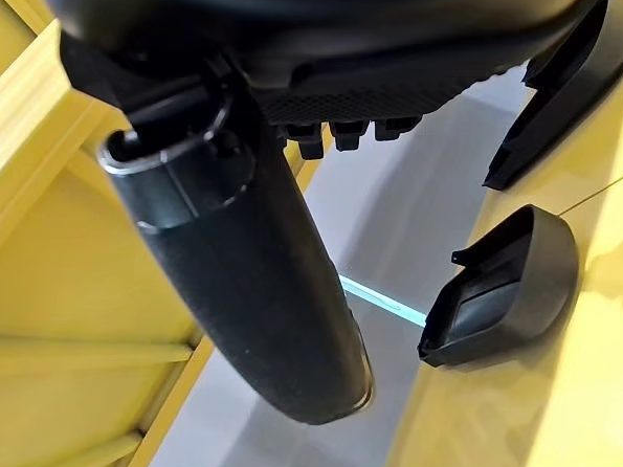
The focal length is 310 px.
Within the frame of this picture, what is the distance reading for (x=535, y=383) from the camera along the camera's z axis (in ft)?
0.874

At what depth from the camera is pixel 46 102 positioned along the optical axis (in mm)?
195

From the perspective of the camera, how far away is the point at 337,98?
0.203 feet

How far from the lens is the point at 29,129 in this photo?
0.624 feet

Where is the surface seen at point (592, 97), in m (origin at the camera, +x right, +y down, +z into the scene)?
(0.344, -0.166, 0.383)

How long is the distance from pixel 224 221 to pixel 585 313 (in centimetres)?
31.0

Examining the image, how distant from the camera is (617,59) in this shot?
13.68 inches

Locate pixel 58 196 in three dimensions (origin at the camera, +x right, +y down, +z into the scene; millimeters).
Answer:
(-174, -26, 222)

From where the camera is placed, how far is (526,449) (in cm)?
24.1

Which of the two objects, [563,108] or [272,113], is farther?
[563,108]

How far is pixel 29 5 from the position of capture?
1.467 ft

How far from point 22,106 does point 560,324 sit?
428mm

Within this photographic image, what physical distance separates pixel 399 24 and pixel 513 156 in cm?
56.9

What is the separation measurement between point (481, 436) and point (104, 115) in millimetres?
428

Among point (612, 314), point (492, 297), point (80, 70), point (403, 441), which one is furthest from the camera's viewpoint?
point (403, 441)

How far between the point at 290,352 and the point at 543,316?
27.8 centimetres

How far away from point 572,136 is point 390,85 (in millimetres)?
507

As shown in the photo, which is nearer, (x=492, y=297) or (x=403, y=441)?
(x=492, y=297)

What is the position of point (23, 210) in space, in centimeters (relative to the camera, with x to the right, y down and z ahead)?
(-18.0, -1.4, 20.1)

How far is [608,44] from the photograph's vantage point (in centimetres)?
34.5

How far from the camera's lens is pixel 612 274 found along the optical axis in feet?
0.783

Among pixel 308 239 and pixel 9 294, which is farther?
pixel 9 294

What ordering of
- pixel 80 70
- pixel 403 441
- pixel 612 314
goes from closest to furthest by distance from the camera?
1. pixel 80 70
2. pixel 612 314
3. pixel 403 441
